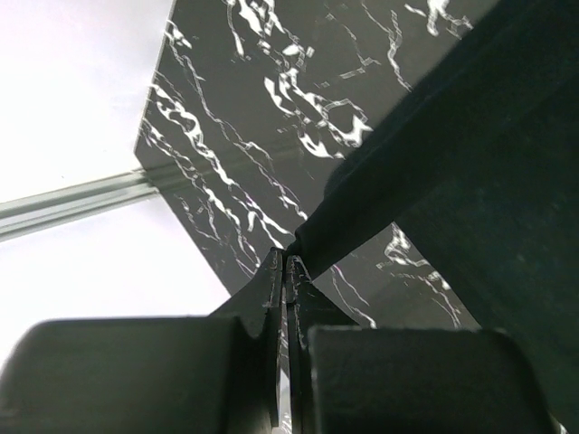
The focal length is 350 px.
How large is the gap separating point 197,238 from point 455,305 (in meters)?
0.286

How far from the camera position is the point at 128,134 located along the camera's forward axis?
0.417m

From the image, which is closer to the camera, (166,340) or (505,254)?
(166,340)

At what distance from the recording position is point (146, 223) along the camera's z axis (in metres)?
0.470

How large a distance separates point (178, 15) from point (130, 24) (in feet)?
0.139

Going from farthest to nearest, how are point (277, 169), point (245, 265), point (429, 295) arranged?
1. point (245, 265)
2. point (277, 169)
3. point (429, 295)

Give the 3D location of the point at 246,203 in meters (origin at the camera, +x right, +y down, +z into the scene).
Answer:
(-0.042, -0.016, 0.337)

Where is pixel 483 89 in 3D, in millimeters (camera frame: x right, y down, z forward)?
(99, -67, 179)

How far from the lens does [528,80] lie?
0.549ft

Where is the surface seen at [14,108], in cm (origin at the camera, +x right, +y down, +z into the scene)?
(-23.9, -9.7, 30.1)

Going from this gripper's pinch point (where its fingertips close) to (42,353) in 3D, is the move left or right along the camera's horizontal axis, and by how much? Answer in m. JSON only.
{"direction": "left", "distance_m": 0.021}

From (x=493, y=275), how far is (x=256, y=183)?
0.651ft

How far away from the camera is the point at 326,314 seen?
88 mm

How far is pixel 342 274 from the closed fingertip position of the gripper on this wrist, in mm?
144

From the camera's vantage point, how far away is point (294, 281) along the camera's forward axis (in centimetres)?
11.3

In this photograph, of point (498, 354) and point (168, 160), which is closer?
point (498, 354)

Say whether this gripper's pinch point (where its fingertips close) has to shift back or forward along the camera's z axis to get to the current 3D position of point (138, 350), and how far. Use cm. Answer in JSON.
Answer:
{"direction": "back", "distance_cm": 11.6}

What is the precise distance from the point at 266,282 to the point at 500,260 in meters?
0.158

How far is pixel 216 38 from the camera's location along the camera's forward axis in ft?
0.968

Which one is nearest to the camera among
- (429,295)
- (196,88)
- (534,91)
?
(534,91)

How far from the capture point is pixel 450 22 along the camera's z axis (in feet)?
0.600

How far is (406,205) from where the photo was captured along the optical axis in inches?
9.00

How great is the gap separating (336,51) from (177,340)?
234 mm

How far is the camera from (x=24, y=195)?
1.273ft

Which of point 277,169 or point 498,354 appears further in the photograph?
point 277,169

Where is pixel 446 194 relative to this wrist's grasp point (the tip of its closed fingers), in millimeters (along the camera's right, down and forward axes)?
(96, -35, 62)

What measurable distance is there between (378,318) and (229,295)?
0.192 meters
